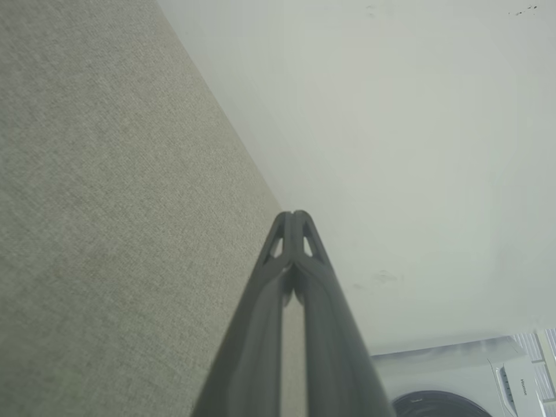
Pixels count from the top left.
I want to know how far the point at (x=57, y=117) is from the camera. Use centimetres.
16.8 centimetres

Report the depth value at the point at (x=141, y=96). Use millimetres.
233 millimetres

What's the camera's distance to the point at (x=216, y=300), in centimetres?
24.1 centimetres

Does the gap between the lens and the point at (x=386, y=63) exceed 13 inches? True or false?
true

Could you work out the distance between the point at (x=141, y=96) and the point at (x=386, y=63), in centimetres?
44.9 centimetres

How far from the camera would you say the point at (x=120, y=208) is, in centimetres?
18.8 centimetres

